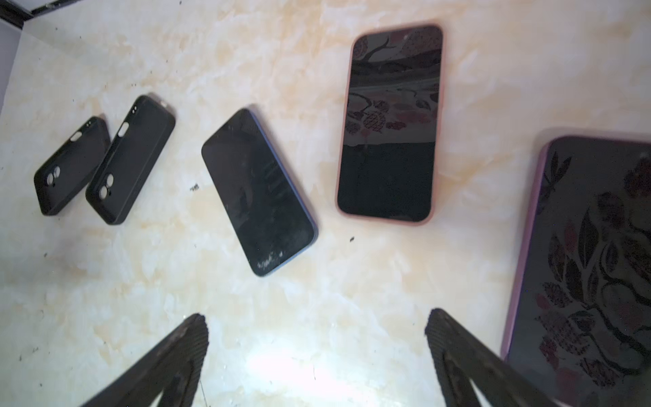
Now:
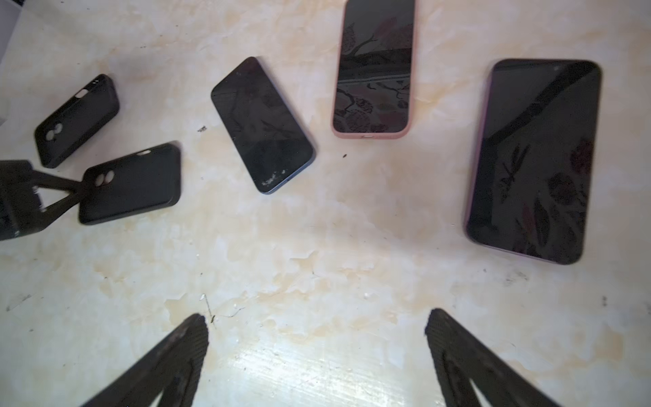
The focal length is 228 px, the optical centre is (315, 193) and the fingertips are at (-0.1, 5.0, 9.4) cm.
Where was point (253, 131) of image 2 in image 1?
[247, 199]
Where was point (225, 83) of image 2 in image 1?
[217, 137]
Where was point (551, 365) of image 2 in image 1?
out of view
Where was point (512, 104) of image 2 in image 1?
[571, 197]
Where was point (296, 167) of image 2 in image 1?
[295, 250]
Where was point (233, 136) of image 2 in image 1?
[225, 203]
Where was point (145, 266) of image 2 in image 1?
[141, 337]
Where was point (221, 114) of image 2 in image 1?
[212, 174]
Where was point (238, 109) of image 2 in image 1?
[231, 170]
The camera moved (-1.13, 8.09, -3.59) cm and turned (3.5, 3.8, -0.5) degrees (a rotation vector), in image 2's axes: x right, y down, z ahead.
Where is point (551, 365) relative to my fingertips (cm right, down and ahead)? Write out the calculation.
Match in image 1: out of view, so can't triangulate
Estimated depth: about 15.3 cm
Right of the camera: about 15.8 cm
Down from the camera: about 10.8 cm
Offset = (right, down, depth) - fingertips = (15.8, 10.8, 15.3) - (-0.1, 5.0, 9.4) = (15.9, 5.8, 5.9) cm
Between the fingers? no
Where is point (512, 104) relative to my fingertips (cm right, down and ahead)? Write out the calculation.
Match in image 1: (571, 197)
Lens distortion: small
Corrected for the turn = (571, 197) rotated by (-3.5, -3.8, 0.5) degrees = (540, 212)
Disparity in y = 212 - 104 = 108 px
Pixels from centre = 212 - 193 = 19 px
Depth = (focal length * move down - pixels from centre * move ahead) / disparity = (228 * 8.09 - 19 * (-3.59)) / 108 = (1844.52 - (-68.21)) / 108 = 1912.73 / 108 = 17.7 cm
Right of the camera: about 15.4 cm
Down from the camera: about -6.5 cm
Offset = (right, down, depth) - fingertips = (15.4, -6.5, 17.7) - (-0.1, 5.0, 9.4) = (15.5, -11.5, 8.3) cm
Between the fingers? no
